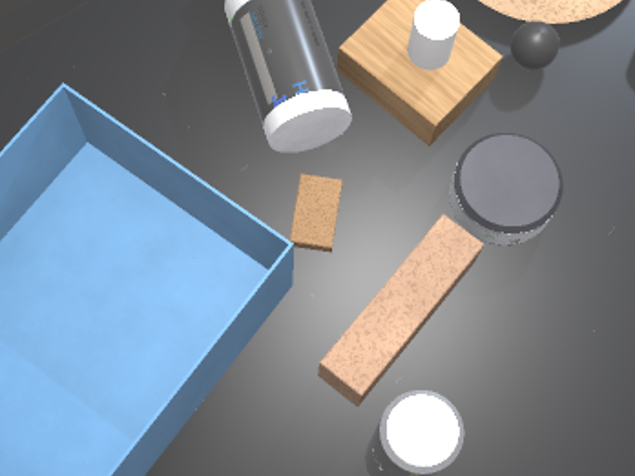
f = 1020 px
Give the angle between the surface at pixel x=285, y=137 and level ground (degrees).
90°
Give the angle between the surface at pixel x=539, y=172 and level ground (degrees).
0°
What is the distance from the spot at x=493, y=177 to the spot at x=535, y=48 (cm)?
12.0 centimetres
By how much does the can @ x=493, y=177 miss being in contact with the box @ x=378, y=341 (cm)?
1.6 centimetres
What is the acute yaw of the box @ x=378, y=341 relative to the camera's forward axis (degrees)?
35°
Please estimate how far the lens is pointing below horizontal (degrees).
70°
